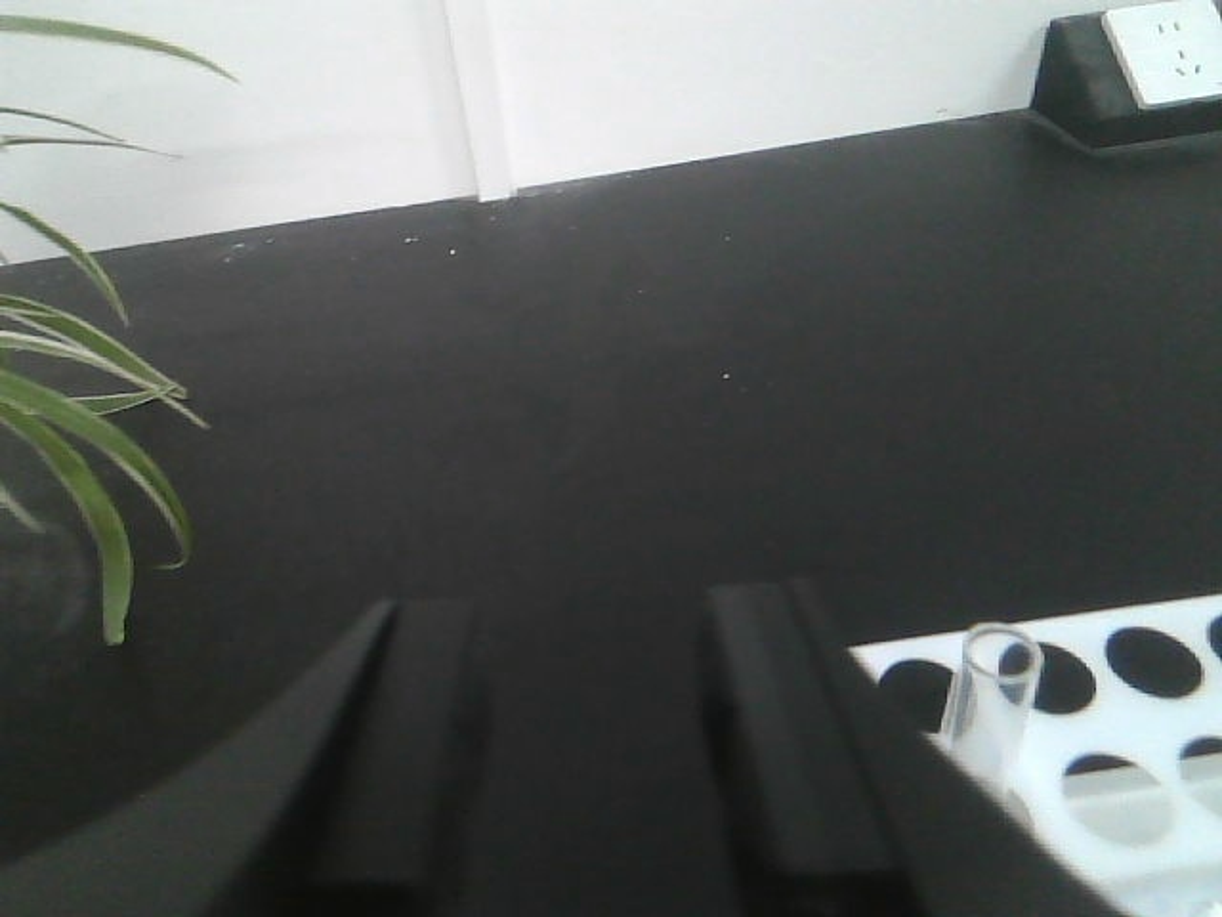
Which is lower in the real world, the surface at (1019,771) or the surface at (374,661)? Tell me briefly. It's the surface at (1019,771).
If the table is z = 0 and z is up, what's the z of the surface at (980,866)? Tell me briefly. Its height is 25.0 cm.
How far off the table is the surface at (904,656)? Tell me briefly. Its height is 9.2 cm.
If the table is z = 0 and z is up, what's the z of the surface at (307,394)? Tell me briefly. Its height is 0.0 cm.
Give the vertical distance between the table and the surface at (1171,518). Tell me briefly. Its height is 0.0 cm.
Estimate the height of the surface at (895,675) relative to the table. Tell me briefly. It's 9.0 cm up.
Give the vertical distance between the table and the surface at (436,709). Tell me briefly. Its height is 24.2 cm.
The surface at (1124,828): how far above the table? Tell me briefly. It's 9.4 cm up.
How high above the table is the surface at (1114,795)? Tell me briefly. It's 9.4 cm up.
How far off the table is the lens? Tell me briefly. It's 32.1 cm up.
